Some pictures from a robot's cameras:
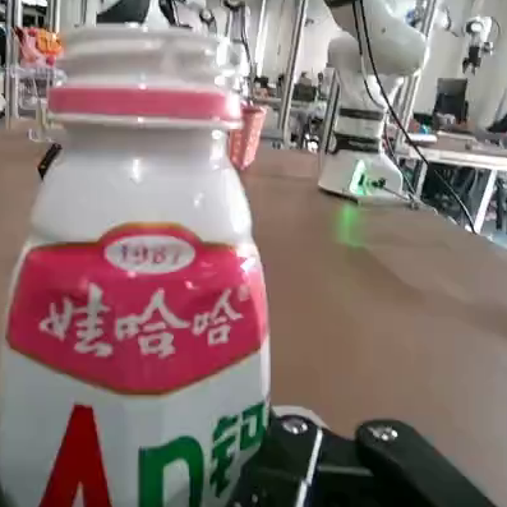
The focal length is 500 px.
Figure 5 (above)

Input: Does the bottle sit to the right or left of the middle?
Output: Left.
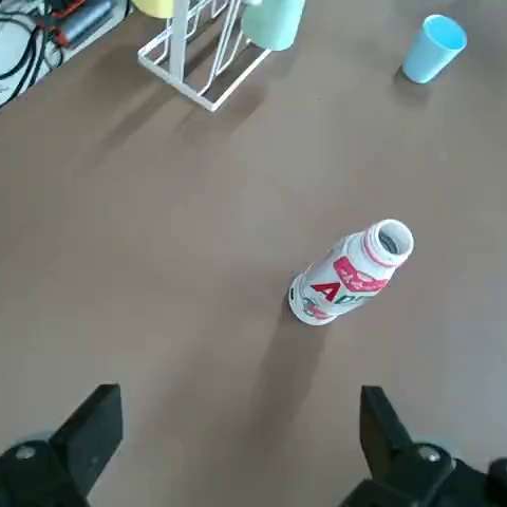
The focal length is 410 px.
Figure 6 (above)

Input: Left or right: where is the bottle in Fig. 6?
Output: Right.
